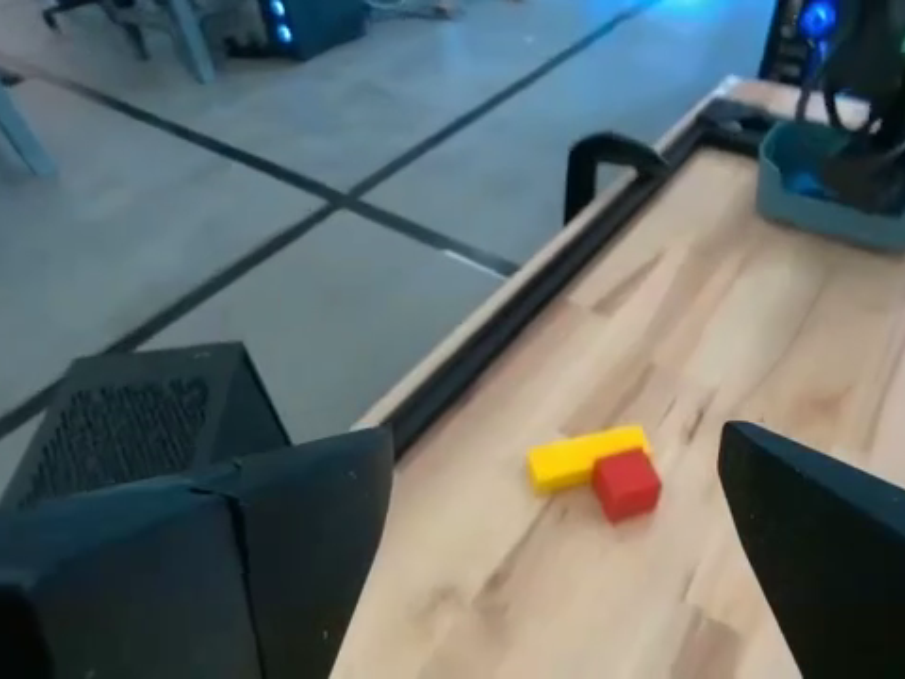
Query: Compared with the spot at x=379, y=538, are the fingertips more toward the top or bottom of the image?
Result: Top.
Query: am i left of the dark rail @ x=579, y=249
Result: Yes.
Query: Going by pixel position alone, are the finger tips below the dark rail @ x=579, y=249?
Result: Yes.
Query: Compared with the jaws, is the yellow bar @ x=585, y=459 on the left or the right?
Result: right
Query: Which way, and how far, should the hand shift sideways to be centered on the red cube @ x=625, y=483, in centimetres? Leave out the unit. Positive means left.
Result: -6.2
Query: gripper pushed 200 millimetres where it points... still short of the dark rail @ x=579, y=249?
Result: Yes.
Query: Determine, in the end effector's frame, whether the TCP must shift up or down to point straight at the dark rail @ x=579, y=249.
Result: down
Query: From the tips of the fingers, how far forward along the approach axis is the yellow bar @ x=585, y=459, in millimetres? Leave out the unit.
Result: 232
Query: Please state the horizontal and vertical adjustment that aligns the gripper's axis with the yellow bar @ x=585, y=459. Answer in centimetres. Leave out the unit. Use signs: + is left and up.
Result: [-4.3, -13.8]
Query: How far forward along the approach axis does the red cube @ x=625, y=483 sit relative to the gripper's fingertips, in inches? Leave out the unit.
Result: 8.1
